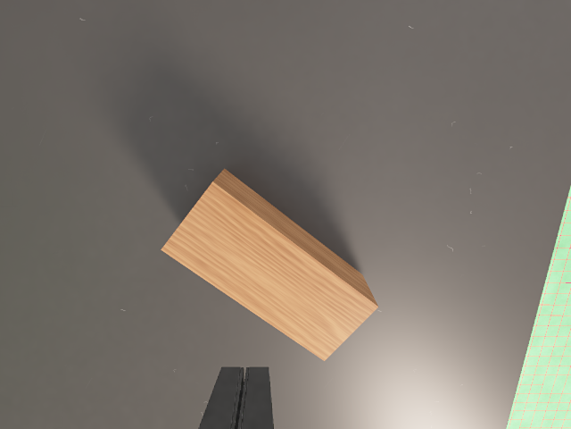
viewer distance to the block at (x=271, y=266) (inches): 6.8
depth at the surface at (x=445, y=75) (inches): 7.2
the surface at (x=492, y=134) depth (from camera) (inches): 7.6
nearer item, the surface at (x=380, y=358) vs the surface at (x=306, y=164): surface at (x=306, y=164)
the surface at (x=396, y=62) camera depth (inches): 7.1
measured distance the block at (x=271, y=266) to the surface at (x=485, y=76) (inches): 5.9
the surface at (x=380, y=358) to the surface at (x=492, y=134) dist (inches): 6.2
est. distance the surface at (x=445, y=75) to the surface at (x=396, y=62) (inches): 1.1
